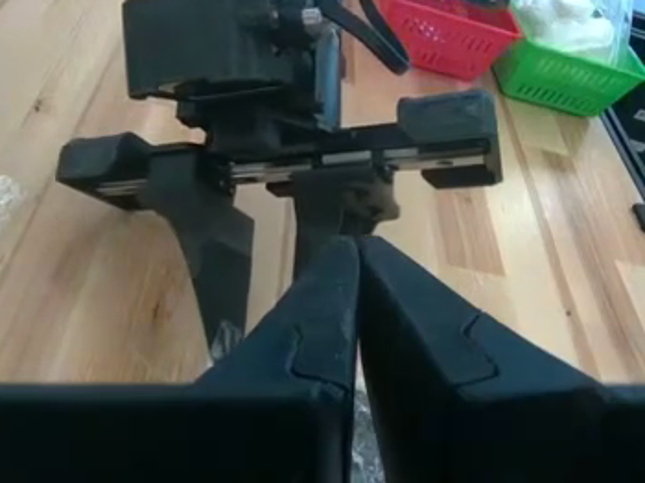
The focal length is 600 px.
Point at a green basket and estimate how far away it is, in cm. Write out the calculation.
Position in the image: (557, 80)
Edges: (494, 70), (637, 85)
Size in the image = √((637 − 494)² + (85 − 70)²) = 144 px
True size ≈ 11.3 cm
Distance = focal length × true size ÷ size in the image = 600 × 11.3 ÷ 144 = 47.1 cm
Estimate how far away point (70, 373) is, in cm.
23.4
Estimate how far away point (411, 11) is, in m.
0.451
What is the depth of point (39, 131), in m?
0.319
